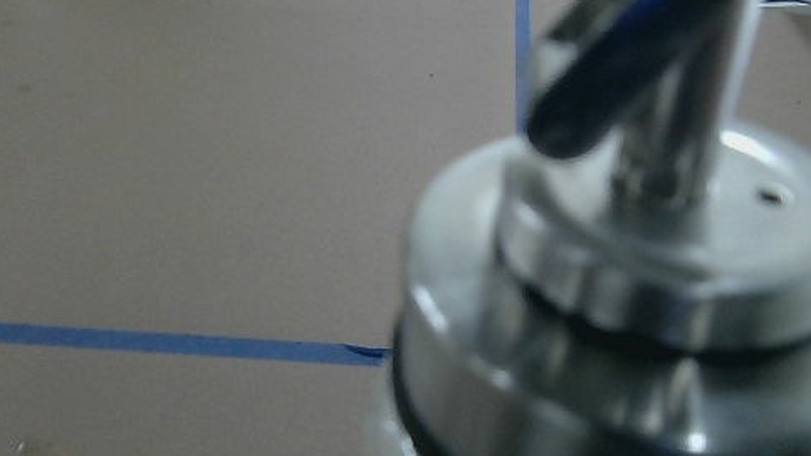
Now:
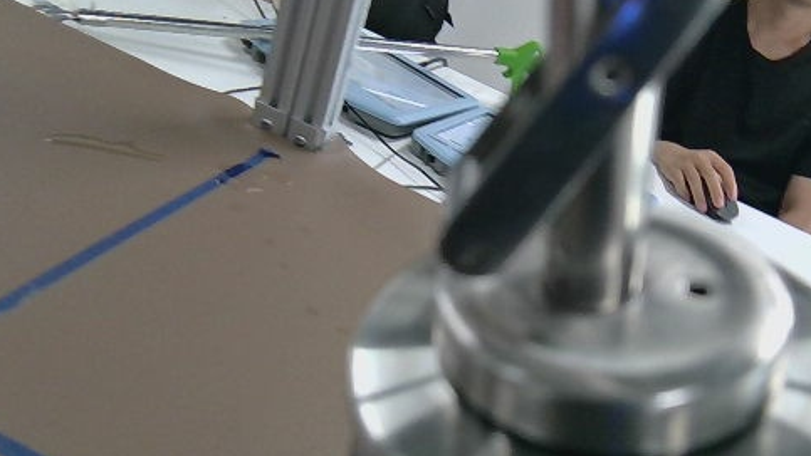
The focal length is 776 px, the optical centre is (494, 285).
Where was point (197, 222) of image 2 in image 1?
out of view
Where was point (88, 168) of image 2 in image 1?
out of view
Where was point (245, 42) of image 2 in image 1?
out of view
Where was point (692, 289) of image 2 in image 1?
moved
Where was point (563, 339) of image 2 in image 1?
moved
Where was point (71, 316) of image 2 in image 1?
out of view
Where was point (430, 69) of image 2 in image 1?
out of view
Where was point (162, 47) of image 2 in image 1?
out of view
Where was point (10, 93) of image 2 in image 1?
out of view
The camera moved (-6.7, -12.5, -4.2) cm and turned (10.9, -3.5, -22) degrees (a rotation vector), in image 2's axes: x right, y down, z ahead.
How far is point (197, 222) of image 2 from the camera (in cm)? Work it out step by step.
Match in image 1: out of view, so can't triangulate
Depth by eye ≈ 53.1 cm
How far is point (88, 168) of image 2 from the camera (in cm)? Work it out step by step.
Match in image 1: out of view, so can't triangulate
Depth by eye ≈ 53.4 cm
